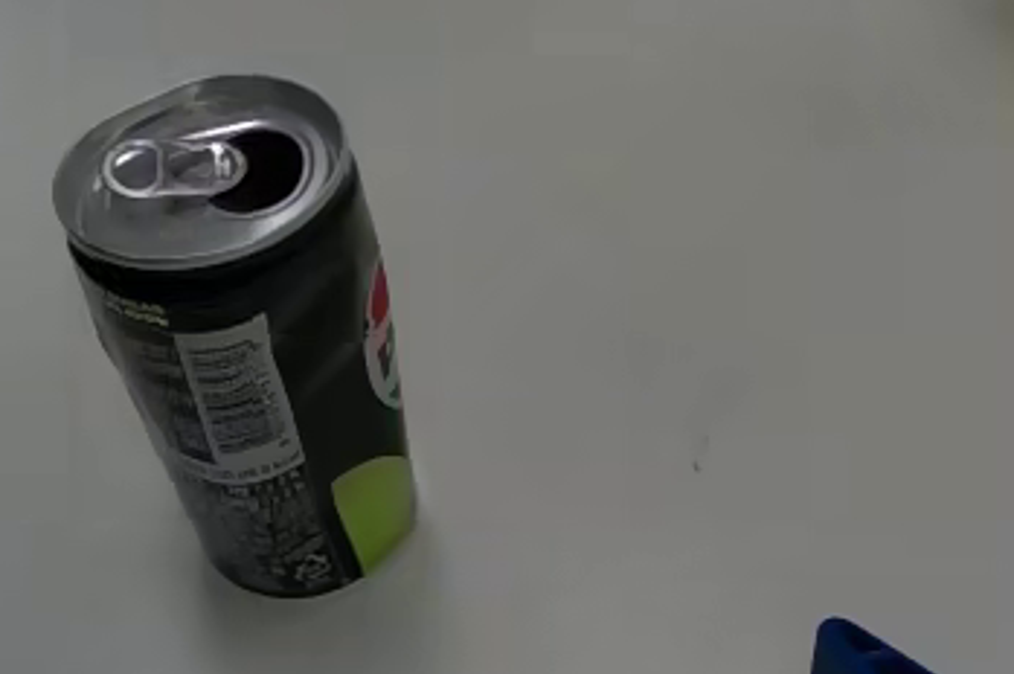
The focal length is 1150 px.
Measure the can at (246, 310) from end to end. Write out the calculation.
True size ≈ 11.0 cm
Endpoints: (174, 92), (339, 588)
Size in pixels = √((339 − 174)² + (588 − 92)²) = 523 px
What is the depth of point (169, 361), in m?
0.20
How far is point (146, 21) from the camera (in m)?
0.44
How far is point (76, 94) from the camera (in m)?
0.41
